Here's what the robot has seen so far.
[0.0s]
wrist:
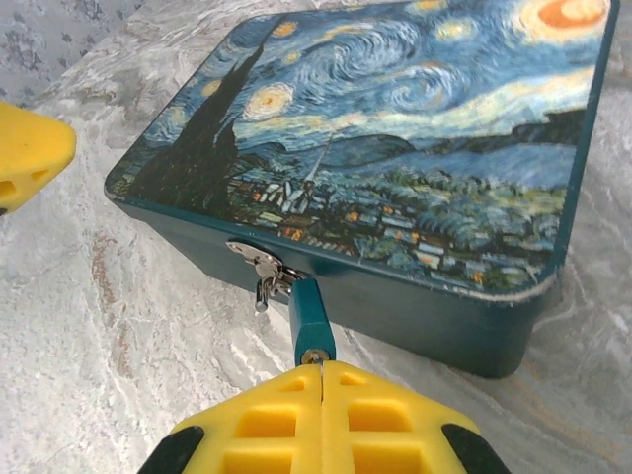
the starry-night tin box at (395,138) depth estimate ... 0.128 m
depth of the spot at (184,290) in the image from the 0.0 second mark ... 0.217 m
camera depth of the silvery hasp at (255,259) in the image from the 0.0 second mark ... 0.135 m
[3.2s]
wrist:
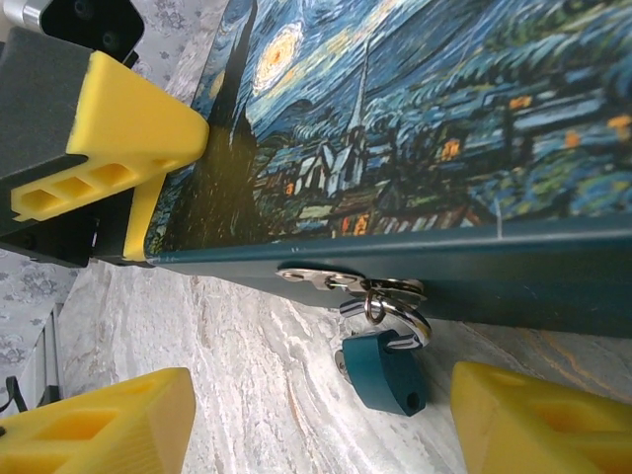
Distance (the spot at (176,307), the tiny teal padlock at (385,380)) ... 0.208 m
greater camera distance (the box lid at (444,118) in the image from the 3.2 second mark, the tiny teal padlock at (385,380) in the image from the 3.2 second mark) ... the tiny teal padlock
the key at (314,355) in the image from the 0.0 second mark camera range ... 0.097 m
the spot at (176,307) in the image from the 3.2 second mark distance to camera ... 0.274 m
